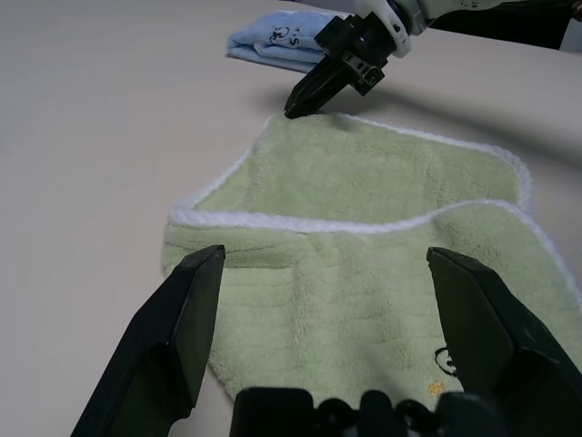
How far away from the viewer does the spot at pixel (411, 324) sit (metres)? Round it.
roughly 0.17 metres
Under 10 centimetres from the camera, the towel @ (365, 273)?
no
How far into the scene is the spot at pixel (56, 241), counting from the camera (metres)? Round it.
roughly 0.19 metres
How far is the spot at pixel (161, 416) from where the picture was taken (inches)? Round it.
roughly 3 inches
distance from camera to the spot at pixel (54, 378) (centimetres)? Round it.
roughly 14 centimetres
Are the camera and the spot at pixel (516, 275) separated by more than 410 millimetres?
no
